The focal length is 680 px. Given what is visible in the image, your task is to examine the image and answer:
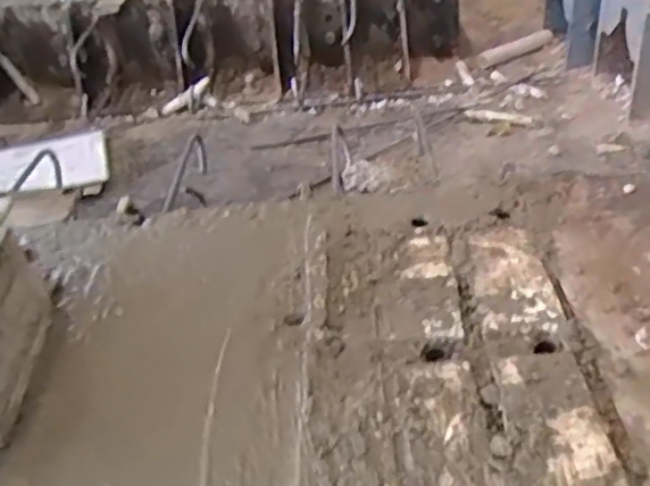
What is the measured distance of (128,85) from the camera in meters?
1.48

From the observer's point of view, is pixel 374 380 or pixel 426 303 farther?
pixel 426 303

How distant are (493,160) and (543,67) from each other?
409 mm

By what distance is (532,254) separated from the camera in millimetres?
603

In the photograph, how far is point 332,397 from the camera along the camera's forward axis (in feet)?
1.64

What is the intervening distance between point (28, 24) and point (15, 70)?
0.341 ft

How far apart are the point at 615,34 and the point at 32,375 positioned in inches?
44.98

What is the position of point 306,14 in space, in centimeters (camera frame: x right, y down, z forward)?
(-3.6, -46.1, 135.9)

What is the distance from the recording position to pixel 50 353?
1.876 ft

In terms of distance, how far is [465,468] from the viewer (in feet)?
1.42

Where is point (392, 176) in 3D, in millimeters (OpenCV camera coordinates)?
(108, -106, 1065)

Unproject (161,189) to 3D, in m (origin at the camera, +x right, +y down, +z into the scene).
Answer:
(-0.259, -0.087, 1.111)

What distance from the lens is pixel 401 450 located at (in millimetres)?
449

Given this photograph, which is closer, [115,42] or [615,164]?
[615,164]

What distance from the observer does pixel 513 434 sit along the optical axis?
44.7cm

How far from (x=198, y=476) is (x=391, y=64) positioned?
112.3cm

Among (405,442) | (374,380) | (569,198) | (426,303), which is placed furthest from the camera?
(569,198)

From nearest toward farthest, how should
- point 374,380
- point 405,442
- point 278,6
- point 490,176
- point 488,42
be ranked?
point 405,442 → point 374,380 → point 490,176 → point 278,6 → point 488,42

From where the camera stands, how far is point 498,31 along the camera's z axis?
161.7cm

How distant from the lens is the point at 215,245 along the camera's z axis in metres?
0.67

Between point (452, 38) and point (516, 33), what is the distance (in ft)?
0.75

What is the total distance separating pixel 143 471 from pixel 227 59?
1.11 meters

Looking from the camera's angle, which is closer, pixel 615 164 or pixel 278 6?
pixel 615 164
